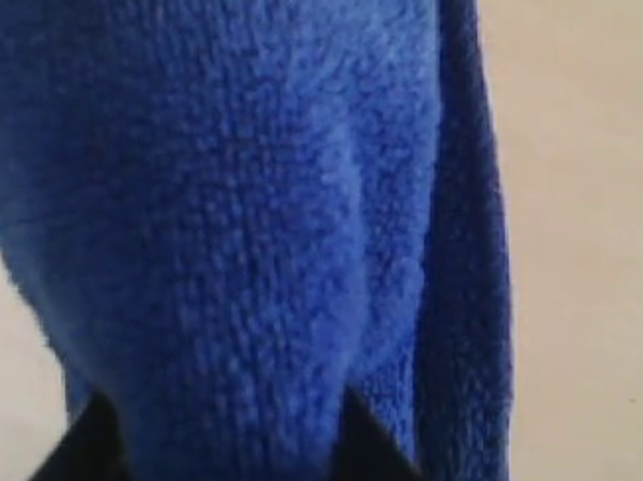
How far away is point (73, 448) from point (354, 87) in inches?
1.85

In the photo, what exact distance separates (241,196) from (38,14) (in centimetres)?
2.6

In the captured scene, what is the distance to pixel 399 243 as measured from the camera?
117 millimetres

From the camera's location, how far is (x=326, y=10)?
100 mm

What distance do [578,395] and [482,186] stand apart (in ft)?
0.436

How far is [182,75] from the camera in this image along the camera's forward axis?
0.092 meters

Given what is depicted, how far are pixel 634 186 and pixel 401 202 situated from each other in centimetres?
16.8

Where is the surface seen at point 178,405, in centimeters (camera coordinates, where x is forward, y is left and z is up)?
(9.2, 1.4, -1.6)

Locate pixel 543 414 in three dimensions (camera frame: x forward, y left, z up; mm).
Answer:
(265, -57, -45)

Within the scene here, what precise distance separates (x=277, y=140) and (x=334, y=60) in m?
0.013

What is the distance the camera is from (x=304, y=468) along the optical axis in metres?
0.093

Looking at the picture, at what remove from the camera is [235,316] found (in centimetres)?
9.2

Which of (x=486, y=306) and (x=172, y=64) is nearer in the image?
(x=172, y=64)

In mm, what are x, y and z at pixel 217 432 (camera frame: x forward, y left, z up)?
(92, 10, -18)

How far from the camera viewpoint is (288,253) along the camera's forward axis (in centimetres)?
9.4

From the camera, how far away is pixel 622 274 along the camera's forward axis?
0.267 m

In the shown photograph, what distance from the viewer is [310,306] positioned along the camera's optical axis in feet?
0.313

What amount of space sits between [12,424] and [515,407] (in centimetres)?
12.8

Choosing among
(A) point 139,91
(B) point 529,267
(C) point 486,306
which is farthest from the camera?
(B) point 529,267

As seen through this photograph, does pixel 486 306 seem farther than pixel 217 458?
Yes

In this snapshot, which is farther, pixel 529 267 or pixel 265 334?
pixel 529 267

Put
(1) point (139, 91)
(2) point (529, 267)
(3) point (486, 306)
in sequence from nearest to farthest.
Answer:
1. (1) point (139, 91)
2. (3) point (486, 306)
3. (2) point (529, 267)

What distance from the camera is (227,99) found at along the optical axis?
0.092 metres
